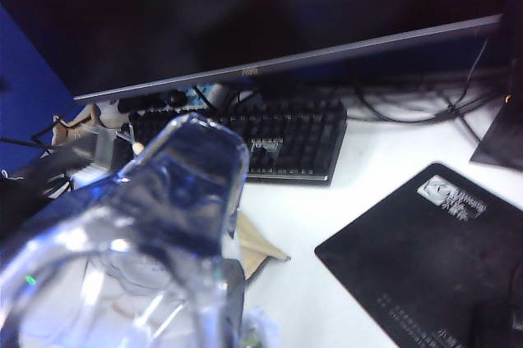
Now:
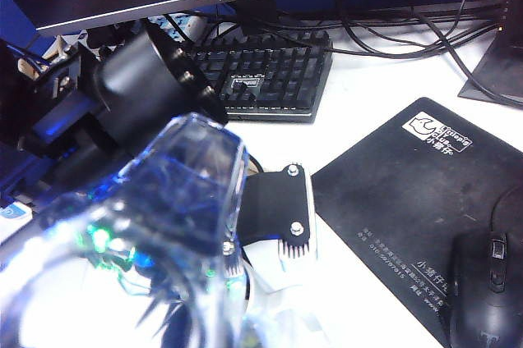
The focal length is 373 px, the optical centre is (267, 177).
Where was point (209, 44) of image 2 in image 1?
[231, 111]
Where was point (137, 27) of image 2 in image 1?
[165, 95]
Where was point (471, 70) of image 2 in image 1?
[482, 135]
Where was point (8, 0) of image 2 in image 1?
[46, 68]
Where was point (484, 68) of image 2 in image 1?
[494, 134]
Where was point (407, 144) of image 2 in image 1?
[422, 208]
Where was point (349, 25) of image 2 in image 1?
[361, 91]
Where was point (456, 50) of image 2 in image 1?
[466, 116]
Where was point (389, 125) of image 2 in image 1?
[402, 190]
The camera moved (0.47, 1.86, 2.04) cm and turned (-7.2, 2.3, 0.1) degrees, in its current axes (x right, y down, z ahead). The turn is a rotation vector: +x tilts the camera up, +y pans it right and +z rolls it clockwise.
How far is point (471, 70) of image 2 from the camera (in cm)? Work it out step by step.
Match in image 1: (482, 135)
Lens distortion: small
Without the rotation = (482, 135) rotated by (7.2, -2.3, -0.1) degrees = (467, 88)
Disparity in y = 88 - 70 = 18 px
Pixels from centre = 88 - 177 = -89 px
Depth = (focal length * move down - pixels from centre * move ahead) / disparity = (373 * 1.86 - (-89) * 2.04) / 18 = (693.78 - (-181.56)) / 18 = 875.34 / 18 = 48.6 cm
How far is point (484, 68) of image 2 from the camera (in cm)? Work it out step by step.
Match in image 1: (494, 134)
Lens distortion: small
Without the rotation = (494, 134) rotated by (7.2, -2.3, -0.1) degrees = (479, 87)
Disparity in y = 87 - 68 = 19 px
Pixels from centre = 87 - 177 = -90 px
Depth = (focal length * move down - pixels from centre * move ahead) / disparity = (373 * 1.86 - (-90) * 2.04) / 19 = (693.78 - (-183.6)) / 19 = 877.38 / 19 = 46.2 cm
